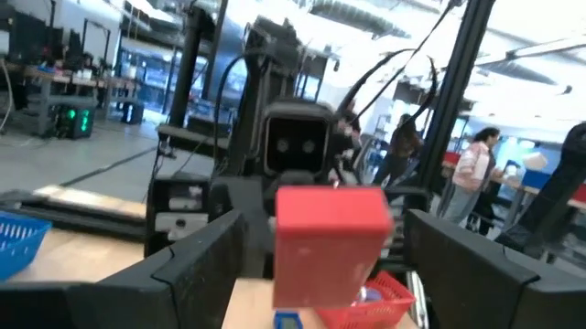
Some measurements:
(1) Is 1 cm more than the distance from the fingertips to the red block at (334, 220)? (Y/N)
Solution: N
